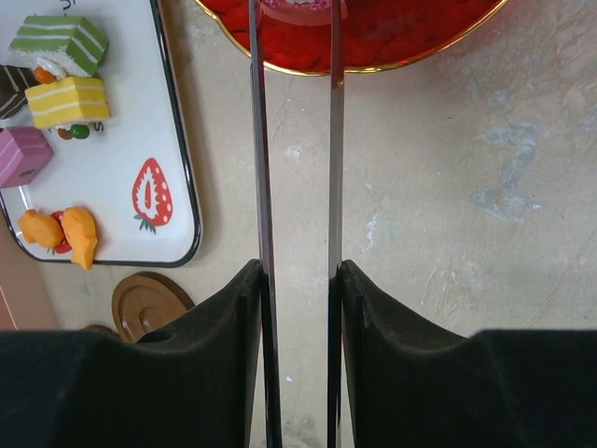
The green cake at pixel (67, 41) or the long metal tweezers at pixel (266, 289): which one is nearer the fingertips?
the long metal tweezers
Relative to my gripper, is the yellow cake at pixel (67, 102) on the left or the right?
left
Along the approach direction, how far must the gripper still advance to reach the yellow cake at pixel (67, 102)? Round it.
around 0.18 m
